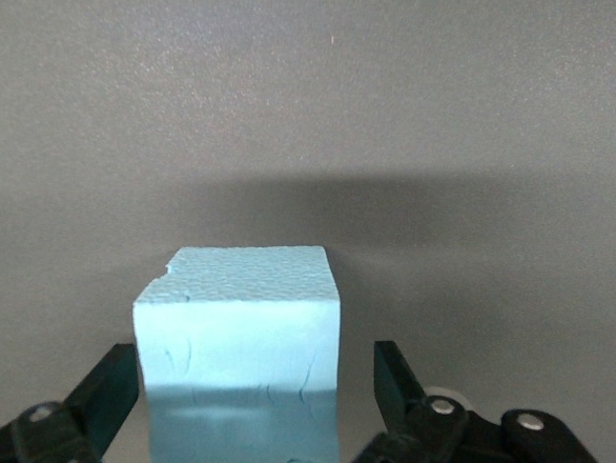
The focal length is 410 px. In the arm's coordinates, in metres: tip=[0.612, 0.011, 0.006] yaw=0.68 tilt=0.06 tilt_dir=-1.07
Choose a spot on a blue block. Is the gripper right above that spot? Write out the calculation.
Blue block: at (238, 353)
Spot straight below the gripper: (257, 369)
Offset right in the image ≈ -0.001 m
Offset up in the image ≈ 0.033 m
Image right, in the arm's axes = (cos(yaw), sin(yaw)) = (cos(0.68), sin(0.68)) = (0.778, 0.629)
Image up, in the arm's axes = (-sin(yaw), cos(yaw)) = (-0.629, 0.778)
Move = offset right × image right + offset up × image up = -0.001 × (0.778, 0.629) + 0.033 × (-0.629, 0.778) = (-0.022, 0.025) m
New position = tip + move = (0.612, 0.011) + (-0.022, 0.025) = (0.590, 0.036) m
Distance to move = √((-0.022)² + 0.025²) = 0.033 m
Lined up (within 0.02 m)? 0.033 ≥ 0.02, so no
